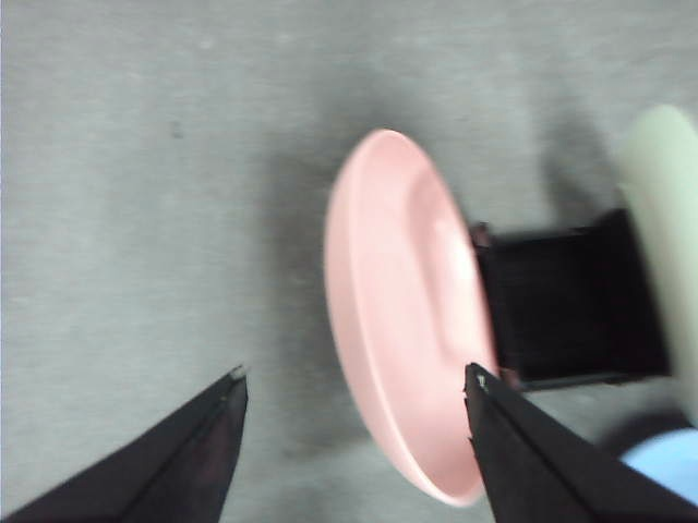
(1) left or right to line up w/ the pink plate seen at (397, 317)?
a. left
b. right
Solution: b. right
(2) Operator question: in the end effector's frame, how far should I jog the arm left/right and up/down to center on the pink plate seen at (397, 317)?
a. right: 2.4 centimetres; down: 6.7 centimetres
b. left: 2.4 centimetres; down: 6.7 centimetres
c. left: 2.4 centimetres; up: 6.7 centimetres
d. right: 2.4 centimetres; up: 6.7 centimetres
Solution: a. right: 2.4 centimetres; down: 6.7 centimetres
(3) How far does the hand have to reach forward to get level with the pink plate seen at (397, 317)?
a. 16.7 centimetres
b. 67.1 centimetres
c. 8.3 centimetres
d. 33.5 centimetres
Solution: a. 16.7 centimetres
